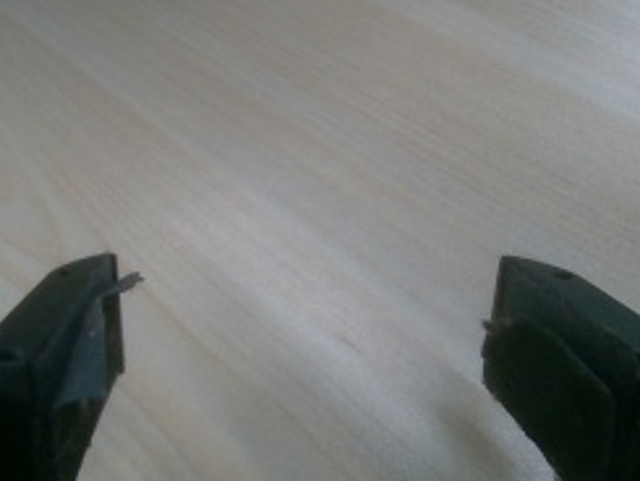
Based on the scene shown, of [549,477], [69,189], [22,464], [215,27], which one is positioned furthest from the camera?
[215,27]

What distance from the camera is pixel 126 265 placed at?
0.483ft

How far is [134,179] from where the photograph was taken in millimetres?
161

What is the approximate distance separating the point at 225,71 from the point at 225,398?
104mm

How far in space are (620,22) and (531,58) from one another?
30mm

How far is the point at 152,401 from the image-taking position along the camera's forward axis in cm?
12.9

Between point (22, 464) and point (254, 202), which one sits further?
point (254, 202)

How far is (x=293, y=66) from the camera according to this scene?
0.590ft

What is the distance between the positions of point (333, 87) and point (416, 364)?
0.287 feet

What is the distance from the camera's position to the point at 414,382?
0.129 m

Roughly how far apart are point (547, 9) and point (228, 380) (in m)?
0.148

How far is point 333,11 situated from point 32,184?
4.39 inches

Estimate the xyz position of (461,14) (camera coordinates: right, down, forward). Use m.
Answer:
(0.044, -0.071, 0.186)

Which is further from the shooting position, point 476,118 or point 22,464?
point 476,118

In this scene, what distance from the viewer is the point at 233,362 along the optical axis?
0.436ft

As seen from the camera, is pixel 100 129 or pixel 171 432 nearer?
pixel 171 432

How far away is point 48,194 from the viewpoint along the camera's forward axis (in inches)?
6.31

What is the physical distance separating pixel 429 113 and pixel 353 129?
0.022 m

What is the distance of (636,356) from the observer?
70 millimetres

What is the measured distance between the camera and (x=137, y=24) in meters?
0.194

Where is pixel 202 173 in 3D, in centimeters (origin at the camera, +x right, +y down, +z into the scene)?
(-3.4, -1.9, 16.1)

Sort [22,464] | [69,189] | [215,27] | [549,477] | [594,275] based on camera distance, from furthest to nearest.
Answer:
[215,27]
[69,189]
[594,275]
[549,477]
[22,464]

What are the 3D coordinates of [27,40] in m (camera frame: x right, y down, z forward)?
(-0.106, -0.072, 0.195)
